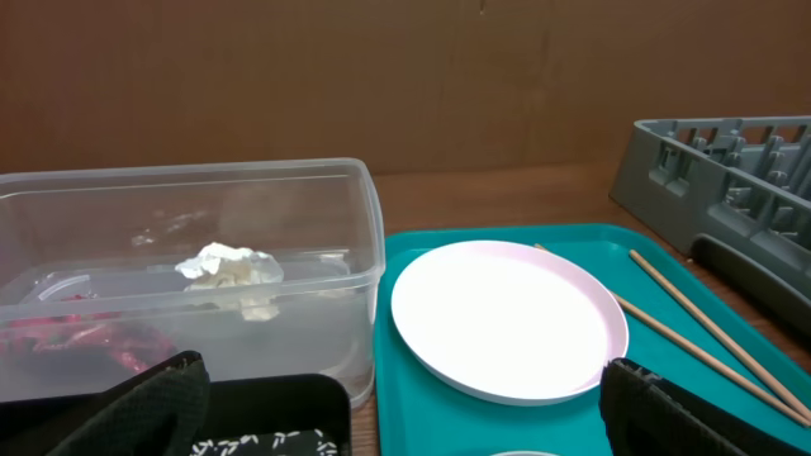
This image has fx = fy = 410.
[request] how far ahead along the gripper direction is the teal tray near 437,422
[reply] 11.3 centimeters
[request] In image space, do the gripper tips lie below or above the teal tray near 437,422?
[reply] above
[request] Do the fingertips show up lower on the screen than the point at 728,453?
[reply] no
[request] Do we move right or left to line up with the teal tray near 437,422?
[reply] right
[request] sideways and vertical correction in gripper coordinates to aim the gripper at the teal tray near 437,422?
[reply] right by 2.1 centimeters, down by 15.8 centimeters
